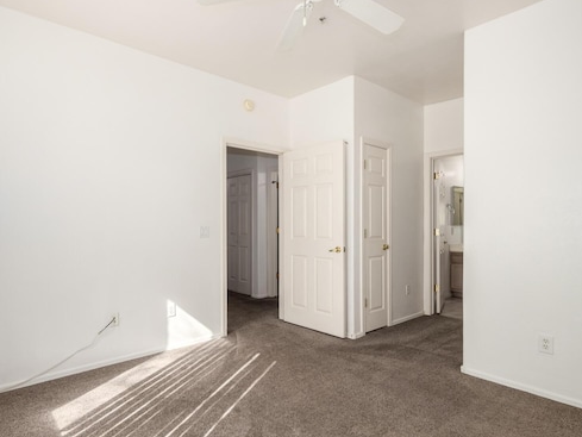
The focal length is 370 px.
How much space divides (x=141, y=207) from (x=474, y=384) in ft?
9.59

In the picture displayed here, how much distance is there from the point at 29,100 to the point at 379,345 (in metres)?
3.55

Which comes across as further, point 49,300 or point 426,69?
point 426,69

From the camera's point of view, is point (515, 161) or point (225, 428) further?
point (515, 161)

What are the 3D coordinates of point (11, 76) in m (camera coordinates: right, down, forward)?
(-1.95, -0.99, 2.43)

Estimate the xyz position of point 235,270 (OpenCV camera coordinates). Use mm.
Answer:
(-949, 875, 6122)

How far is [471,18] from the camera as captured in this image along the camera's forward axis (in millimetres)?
2849

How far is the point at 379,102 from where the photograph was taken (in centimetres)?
414

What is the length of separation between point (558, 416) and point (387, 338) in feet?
5.10

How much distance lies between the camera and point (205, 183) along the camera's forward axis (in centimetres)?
357

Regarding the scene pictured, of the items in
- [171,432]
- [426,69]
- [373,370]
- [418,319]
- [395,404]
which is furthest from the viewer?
[418,319]

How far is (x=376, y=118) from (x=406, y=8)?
1.50 metres

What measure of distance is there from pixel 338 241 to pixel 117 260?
6.91ft

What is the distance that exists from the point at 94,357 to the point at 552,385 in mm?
3298

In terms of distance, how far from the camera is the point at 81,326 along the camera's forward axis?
108 inches

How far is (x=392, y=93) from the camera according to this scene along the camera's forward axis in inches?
171

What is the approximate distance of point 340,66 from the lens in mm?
3580

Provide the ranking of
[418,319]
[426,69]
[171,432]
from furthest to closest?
[418,319]
[426,69]
[171,432]

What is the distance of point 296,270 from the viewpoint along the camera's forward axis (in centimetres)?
425

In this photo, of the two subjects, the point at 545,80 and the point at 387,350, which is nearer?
the point at 545,80

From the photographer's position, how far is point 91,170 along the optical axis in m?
2.79

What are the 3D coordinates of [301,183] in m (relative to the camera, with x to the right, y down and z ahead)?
(0.11, -0.39, 4.20)

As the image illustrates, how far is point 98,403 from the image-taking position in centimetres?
228
